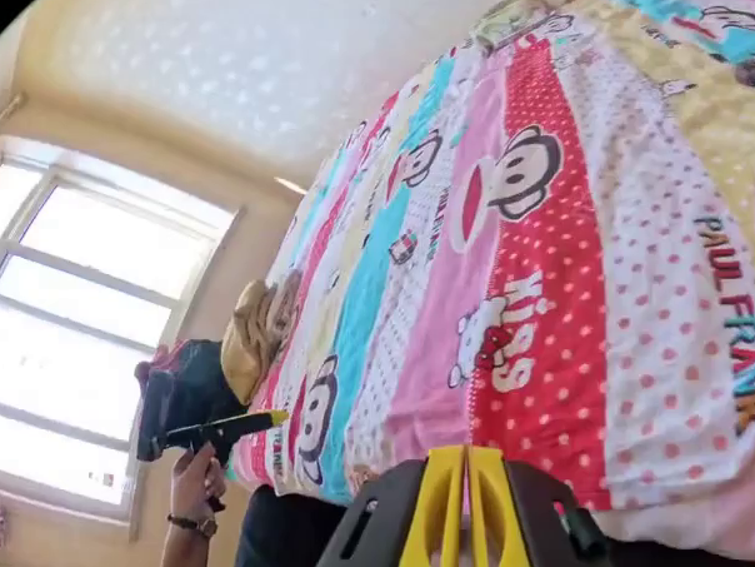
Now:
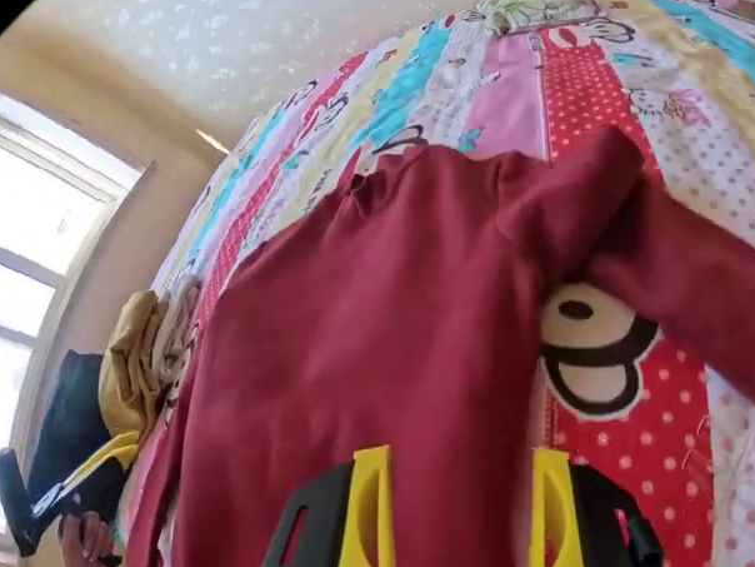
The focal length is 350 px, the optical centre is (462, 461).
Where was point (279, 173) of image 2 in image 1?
[350, 188]
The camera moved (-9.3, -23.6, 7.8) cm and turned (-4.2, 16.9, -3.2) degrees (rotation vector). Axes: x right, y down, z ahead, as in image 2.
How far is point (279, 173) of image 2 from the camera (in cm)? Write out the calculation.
In image 1: (350, 188)
Lens distortion: too large to triangulate
Depth by eye ~ 52.7 cm
